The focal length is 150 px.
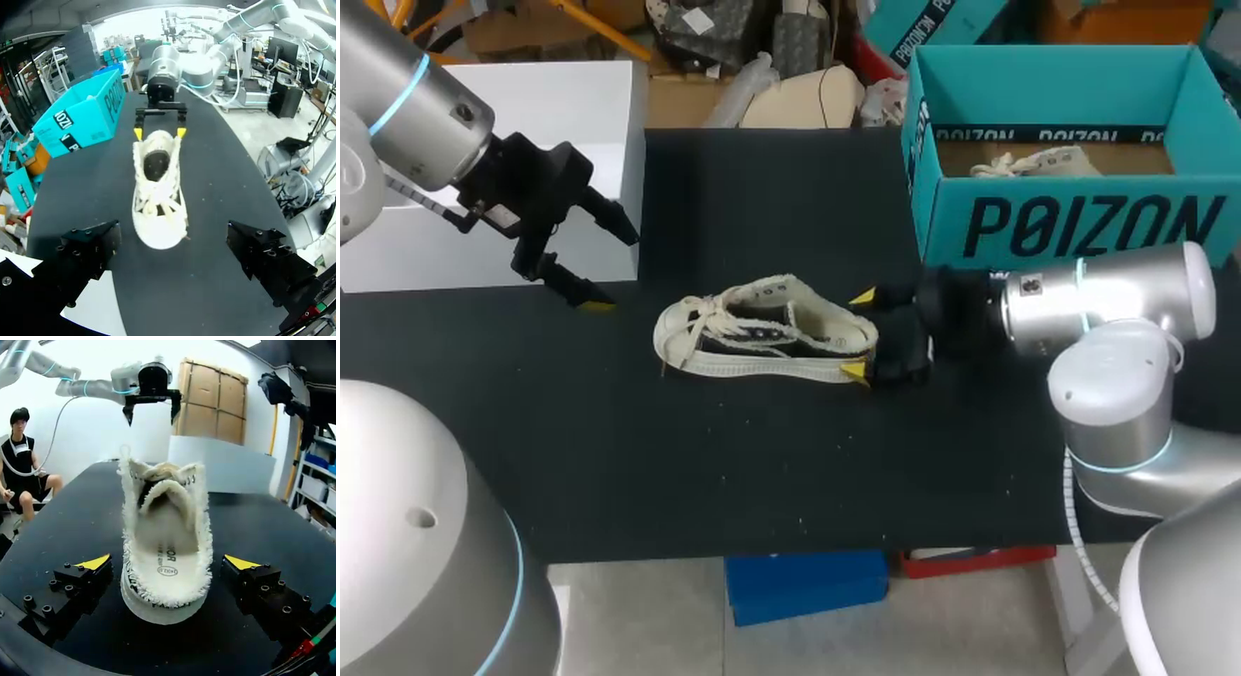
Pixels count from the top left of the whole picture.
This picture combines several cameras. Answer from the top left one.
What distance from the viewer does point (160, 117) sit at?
0.50 metres

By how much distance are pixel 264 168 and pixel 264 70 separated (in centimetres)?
268.5

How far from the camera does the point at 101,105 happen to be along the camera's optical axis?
374 mm

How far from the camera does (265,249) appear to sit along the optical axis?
0.05 meters

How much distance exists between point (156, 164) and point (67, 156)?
389 mm

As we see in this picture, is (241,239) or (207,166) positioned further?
(207,166)

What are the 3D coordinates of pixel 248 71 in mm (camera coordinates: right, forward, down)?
(1129, 1562, -1395)

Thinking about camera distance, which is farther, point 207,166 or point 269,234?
point 207,166

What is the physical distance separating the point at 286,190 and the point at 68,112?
4.197 feet

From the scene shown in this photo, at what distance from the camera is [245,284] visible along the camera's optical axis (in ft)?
0.56

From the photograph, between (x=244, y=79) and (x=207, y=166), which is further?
(x=244, y=79)

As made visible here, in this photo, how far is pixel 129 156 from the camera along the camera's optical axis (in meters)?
0.39

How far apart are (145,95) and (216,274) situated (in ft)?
2.37

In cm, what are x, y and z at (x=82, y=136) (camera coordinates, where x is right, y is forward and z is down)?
(-27.7, 41.8, -10.5)

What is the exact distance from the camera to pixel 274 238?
5.9 centimetres

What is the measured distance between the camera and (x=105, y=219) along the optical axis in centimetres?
28.6

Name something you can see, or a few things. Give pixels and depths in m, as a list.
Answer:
- shoe (158,190): 0.219 m

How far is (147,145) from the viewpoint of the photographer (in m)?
0.29
